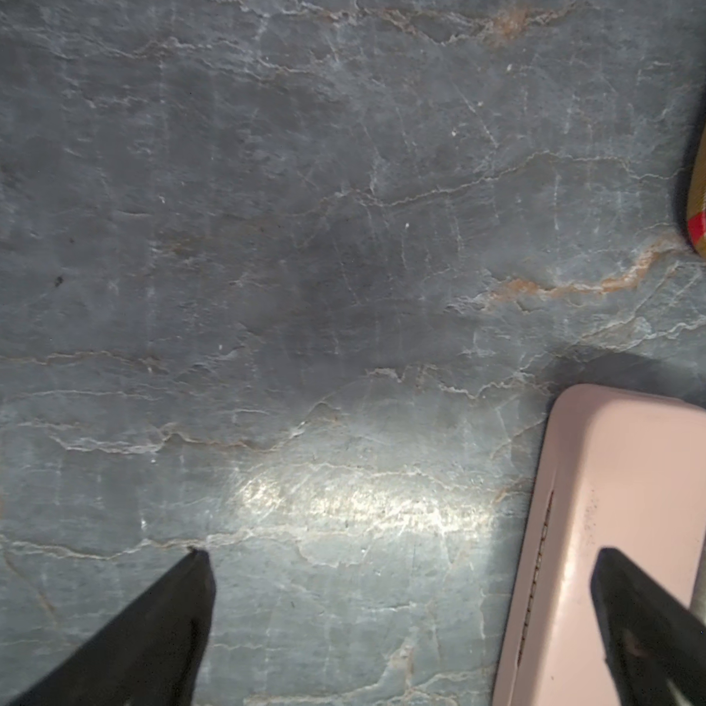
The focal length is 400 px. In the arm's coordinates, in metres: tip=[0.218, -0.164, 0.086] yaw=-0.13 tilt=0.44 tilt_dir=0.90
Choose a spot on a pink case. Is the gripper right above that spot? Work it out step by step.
Pink case: at (630, 449)
Spot straight below the gripper: (352, 459)
Gap right in the picture ≈ 0.104 m
Gap up in the picture ≈ 0.007 m
Picture right, in the arm's axes = (cos(yaw), sin(yaw)) = (cos(-0.13), sin(-0.13)) = (0.992, -0.130)
Picture up, in the arm's axes = (-sin(yaw), cos(yaw)) = (0.130, 0.992)
Move = gap right × picture right + gap up × picture up = 0.104 × (0.992, -0.130) + 0.007 × (0.130, 0.992) = (0.104, -0.007) m
Goal = tip + move = (0.218, -0.164) + (0.104, -0.007) = (0.322, -0.171) m
Length of the move = √(0.104² + (-0.007)²) = 0.104 m
Lined up (within 0.02 m)? 0.104 ≥ 0.02, so no
